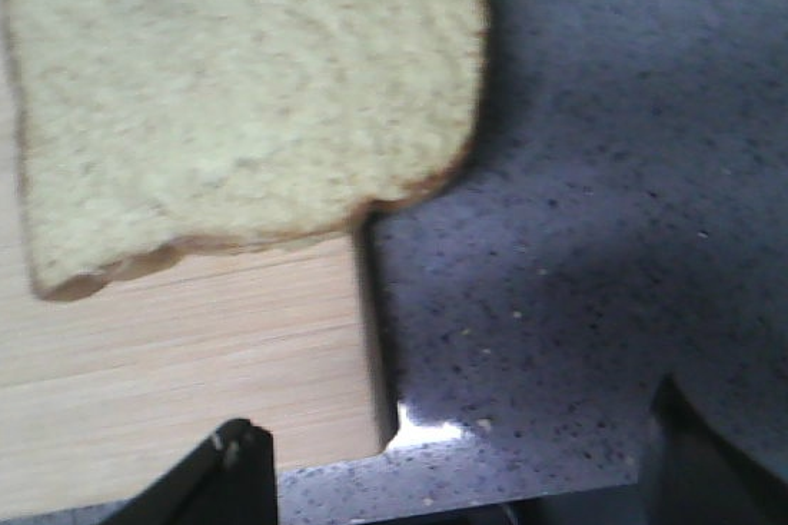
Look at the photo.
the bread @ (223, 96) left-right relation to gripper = left
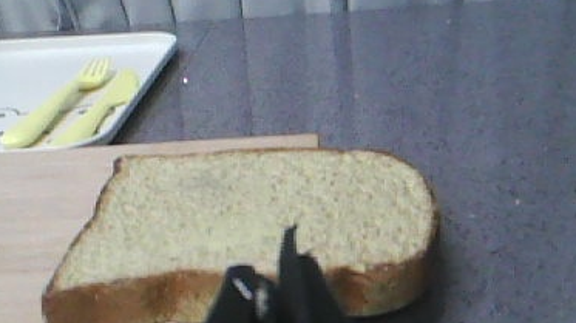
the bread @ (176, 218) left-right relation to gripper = left
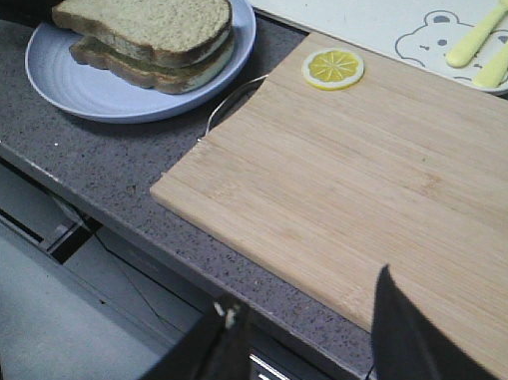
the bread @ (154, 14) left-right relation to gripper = left
